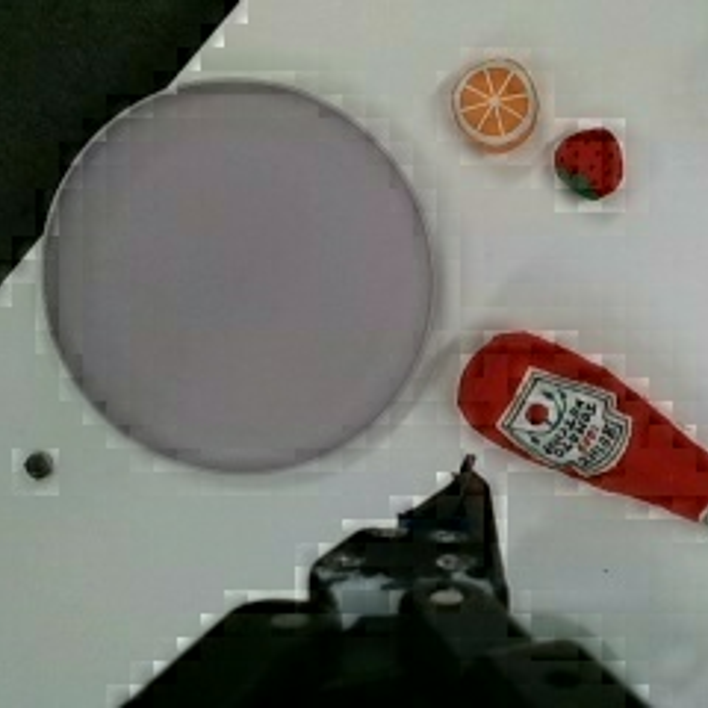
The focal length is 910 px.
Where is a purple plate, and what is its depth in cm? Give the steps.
Position in the image: (240, 272)
Edge pixels: (240, 81), (240, 470)
Apparent size = 470 - 81 = 389 px
Physical size ≈ 23.6 cm
Distance = focal length · physical size / apparent size = 910 · 23.6 / 389 = 55.2 cm
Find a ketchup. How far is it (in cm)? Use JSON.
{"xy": [591, 429], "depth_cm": 53.9}
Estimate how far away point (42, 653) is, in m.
0.57
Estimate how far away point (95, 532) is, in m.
0.57
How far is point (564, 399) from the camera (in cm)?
54.0
